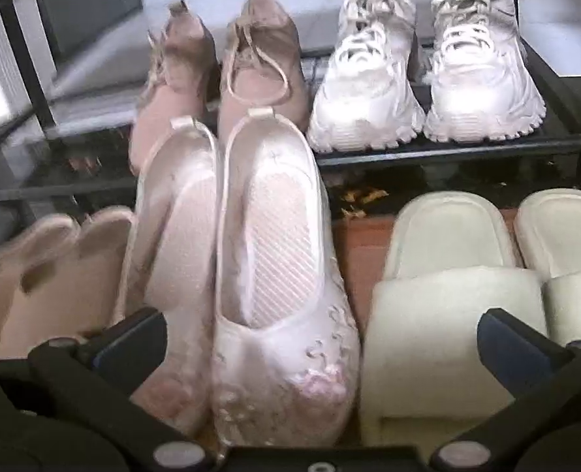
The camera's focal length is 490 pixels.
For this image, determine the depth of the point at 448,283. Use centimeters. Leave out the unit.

23.7

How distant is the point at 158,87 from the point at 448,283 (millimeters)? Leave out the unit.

342

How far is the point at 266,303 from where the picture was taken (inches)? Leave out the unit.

11.5

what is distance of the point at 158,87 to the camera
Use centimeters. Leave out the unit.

44.9

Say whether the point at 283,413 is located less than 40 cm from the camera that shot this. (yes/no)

Yes

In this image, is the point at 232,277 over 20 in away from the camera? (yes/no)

No

